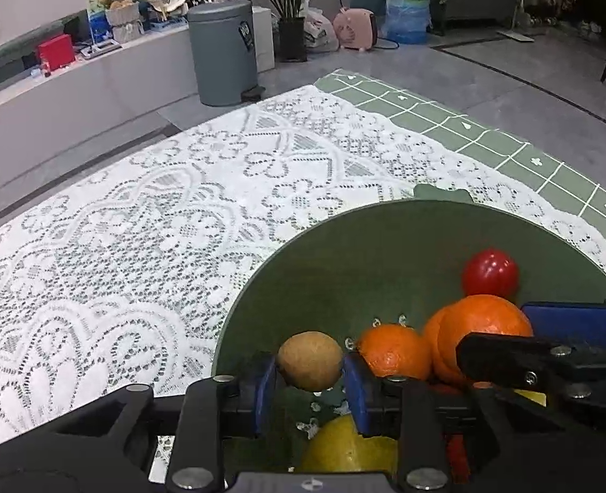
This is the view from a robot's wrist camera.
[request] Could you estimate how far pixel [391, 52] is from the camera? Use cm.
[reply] 196 centimetres.
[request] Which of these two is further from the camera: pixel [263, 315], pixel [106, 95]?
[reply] Pixel [106, 95].
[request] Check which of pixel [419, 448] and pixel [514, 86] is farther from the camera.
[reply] Pixel [514, 86].
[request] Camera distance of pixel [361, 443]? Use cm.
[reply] 13 centimetres.
